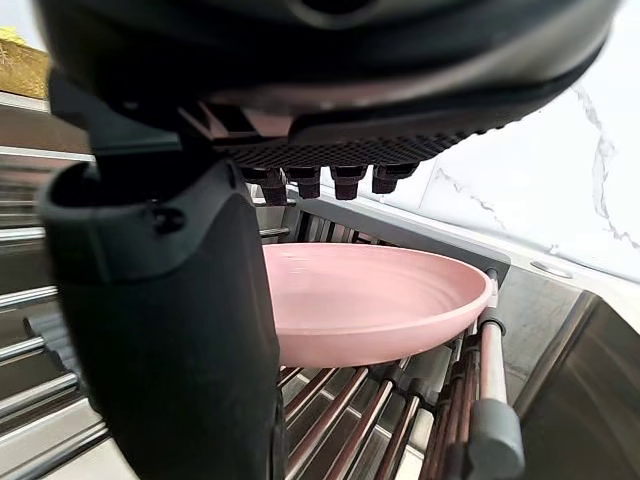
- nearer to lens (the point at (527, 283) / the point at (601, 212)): point at (527, 283)
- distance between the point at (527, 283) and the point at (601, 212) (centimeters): 18
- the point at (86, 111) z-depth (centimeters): 5
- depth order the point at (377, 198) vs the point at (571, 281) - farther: point at (377, 198)
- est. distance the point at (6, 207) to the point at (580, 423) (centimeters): 38
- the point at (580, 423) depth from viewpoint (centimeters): 18
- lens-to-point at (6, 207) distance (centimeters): 19
